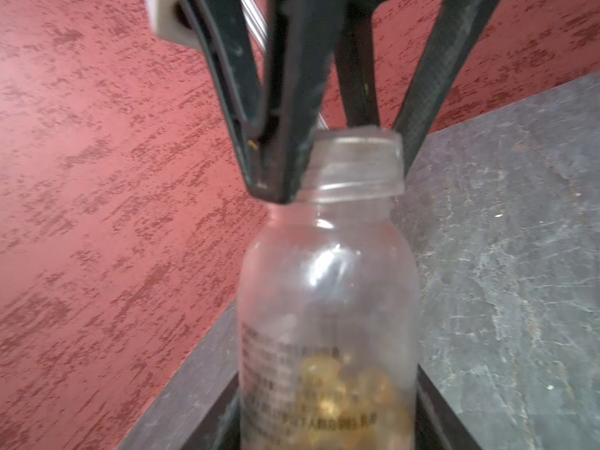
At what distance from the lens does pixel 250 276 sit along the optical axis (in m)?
0.070

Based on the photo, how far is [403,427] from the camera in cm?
6.3

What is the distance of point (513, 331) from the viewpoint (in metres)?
0.181

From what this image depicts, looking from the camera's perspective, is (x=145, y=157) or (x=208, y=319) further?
(x=208, y=319)

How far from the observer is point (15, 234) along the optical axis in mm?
396

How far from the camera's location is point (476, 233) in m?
0.267

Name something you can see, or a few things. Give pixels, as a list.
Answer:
- clear bottle [327, 276]

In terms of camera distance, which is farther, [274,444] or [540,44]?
[540,44]

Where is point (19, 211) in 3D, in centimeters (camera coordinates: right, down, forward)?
(-37.1, -1.7, 40.1)

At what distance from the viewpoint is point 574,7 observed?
0.350 metres

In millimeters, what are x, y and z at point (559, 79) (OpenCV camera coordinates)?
(437, -229, 404)

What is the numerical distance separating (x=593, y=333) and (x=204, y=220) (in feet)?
1.792

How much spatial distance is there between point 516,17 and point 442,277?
0.436 meters

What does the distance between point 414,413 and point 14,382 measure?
0.524 metres

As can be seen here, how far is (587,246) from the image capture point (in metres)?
0.187

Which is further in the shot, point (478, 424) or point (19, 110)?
point (19, 110)

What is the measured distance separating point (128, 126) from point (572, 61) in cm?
73.4

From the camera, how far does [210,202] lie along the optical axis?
1.827 ft
